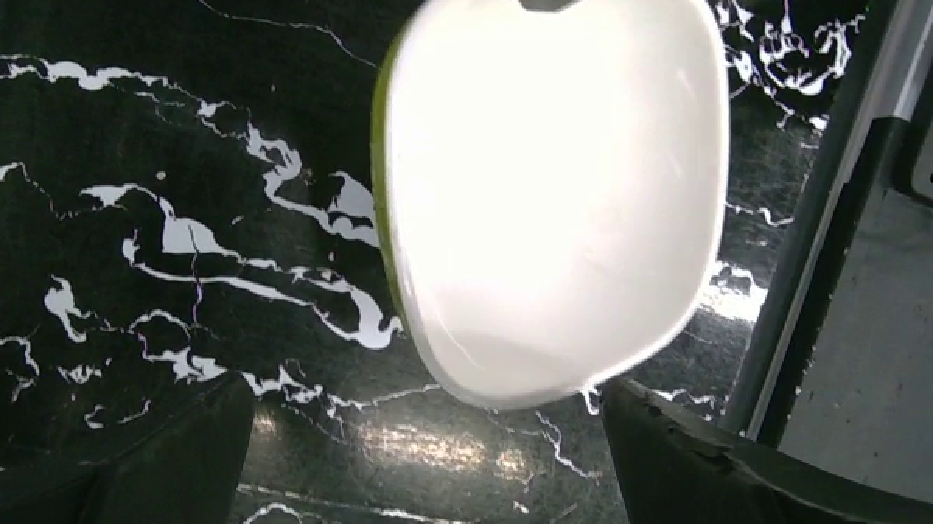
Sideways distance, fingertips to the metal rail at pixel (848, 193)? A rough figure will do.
202 mm to the right
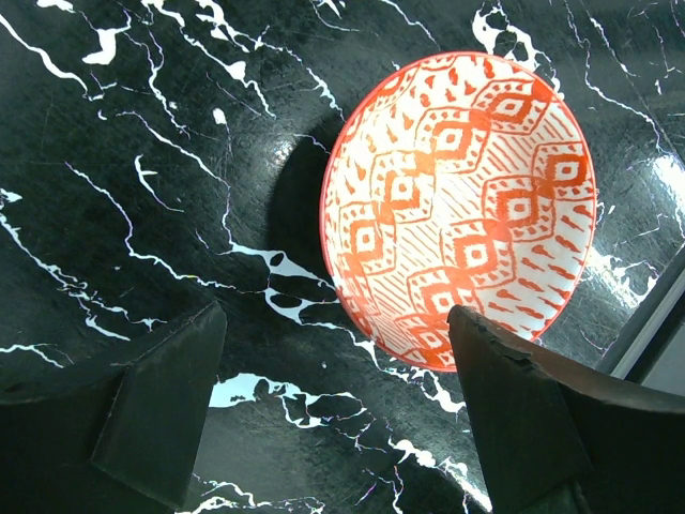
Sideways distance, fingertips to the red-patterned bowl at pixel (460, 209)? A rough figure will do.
58 mm to the right
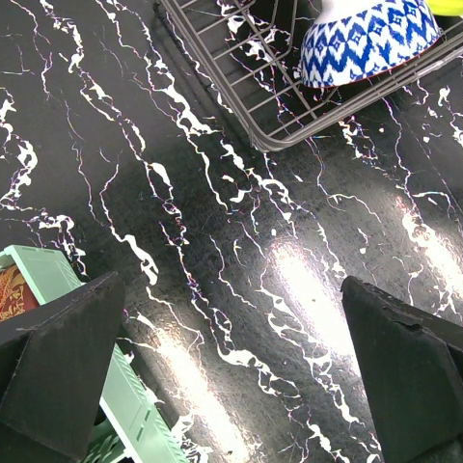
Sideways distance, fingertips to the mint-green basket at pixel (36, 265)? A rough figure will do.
148 mm to the left
